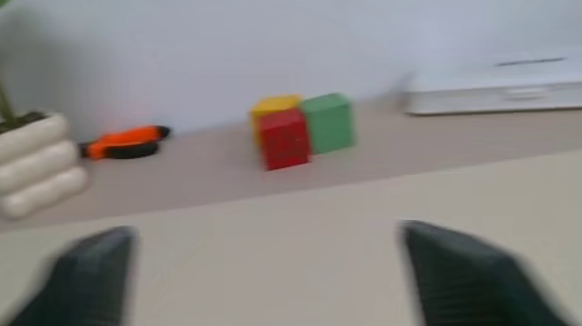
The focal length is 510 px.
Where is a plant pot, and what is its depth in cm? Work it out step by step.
Pixel: (31, 167)
Edge pixels: (16, 129), (47, 206)
Size in pixels = sqrt((47 - 16)^2 + (206 - 129)^2) = 83 px
Real size: about 7.6 cm
Depth = focal length * real size / size in pixels = 510 * 7.6 / 83 = 46.7 cm
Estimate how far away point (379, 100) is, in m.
0.542
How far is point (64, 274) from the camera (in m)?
0.076
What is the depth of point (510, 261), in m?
0.076
